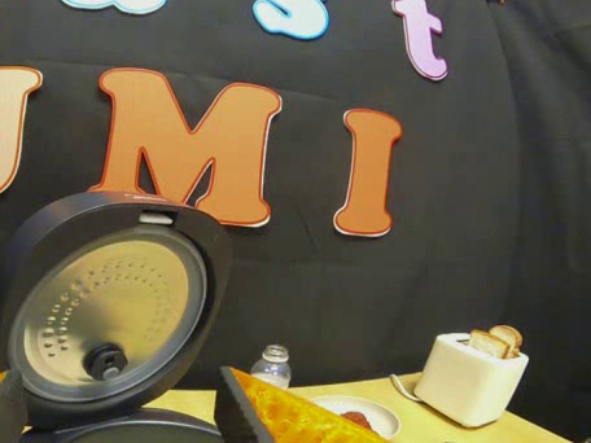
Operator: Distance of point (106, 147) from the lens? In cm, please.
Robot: It's 65.8 centimeters away.
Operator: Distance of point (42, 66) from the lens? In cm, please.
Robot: It's 60.2 centimeters away.
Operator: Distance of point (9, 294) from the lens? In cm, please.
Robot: It's 20.7 centimeters away.
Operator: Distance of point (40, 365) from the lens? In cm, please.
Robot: It's 25.4 centimeters away.
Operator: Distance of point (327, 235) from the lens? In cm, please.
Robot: It's 85.8 centimeters away.
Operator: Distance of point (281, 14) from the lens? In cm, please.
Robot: It's 79.5 centimeters away.
